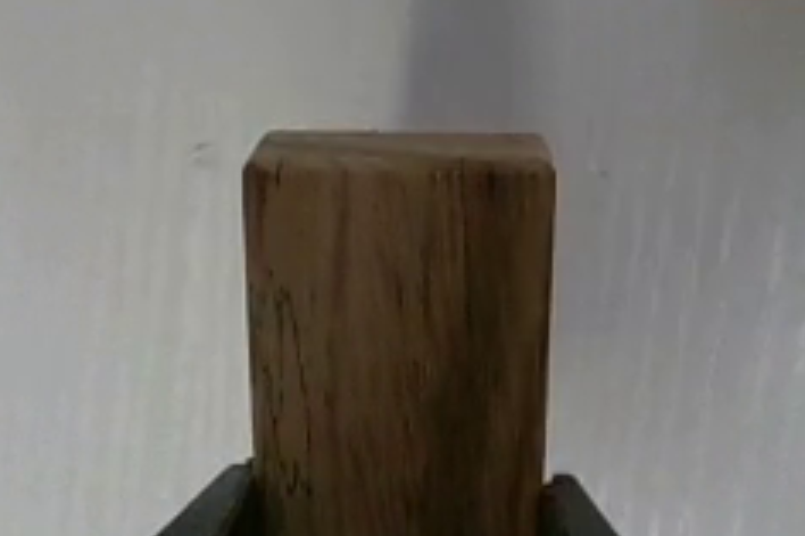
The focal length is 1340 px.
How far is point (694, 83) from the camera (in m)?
0.178
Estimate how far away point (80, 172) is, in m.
0.193
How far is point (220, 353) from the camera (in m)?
0.198
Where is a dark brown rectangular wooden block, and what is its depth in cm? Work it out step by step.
Location: (397, 247)
Edge pixels: (254, 413), (544, 413)
Span in pixels = 544 - 254 = 290 px
Physical span: about 2.9 cm
Distance from the camera = focal length * physical span / span in pixels = 1340 * 2.9 / 290 = 13.4 cm
